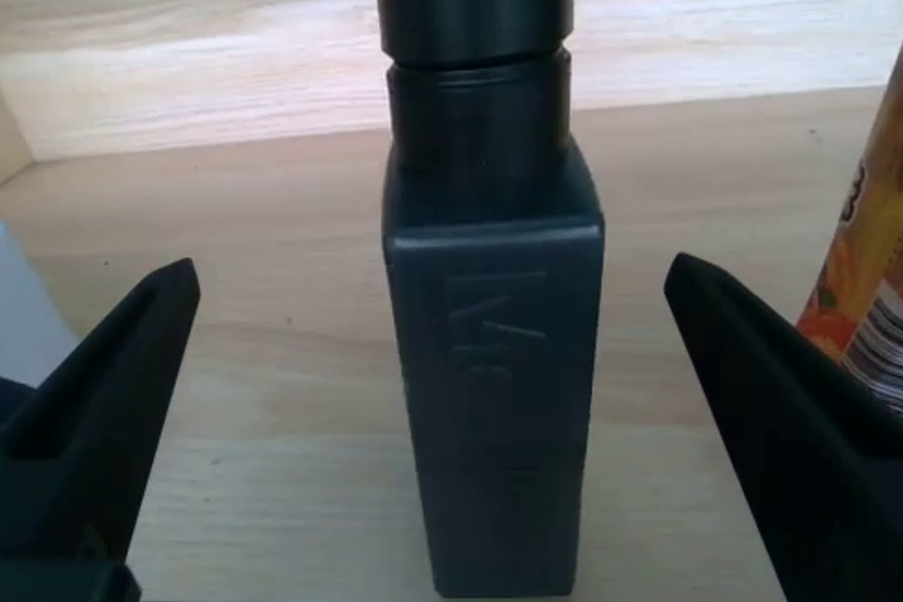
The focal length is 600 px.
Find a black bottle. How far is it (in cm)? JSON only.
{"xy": [491, 339], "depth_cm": 9.5}
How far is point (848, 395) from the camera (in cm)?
8.2
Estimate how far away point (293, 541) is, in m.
0.167
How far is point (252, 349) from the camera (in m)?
0.239
